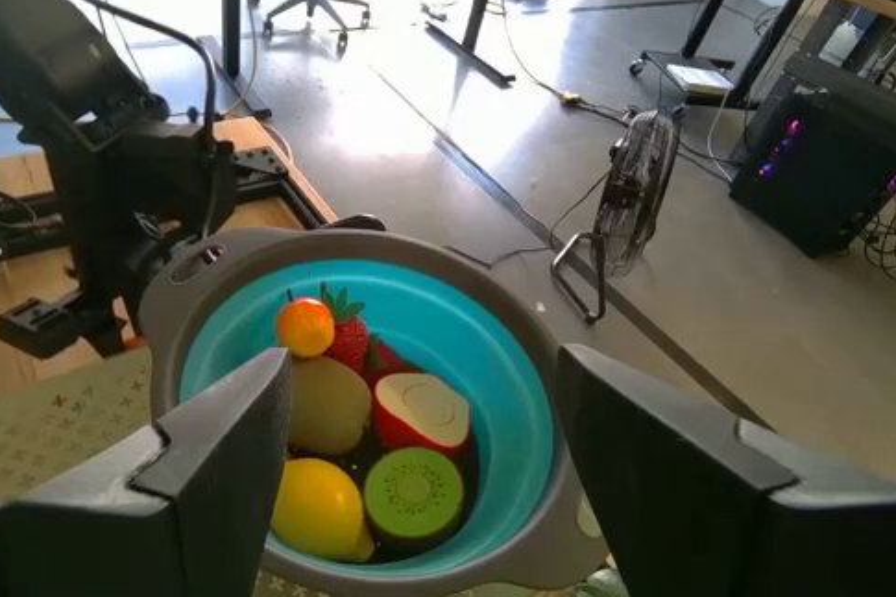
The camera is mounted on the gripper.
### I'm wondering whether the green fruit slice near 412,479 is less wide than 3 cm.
No

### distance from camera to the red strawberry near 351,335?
33.2 cm

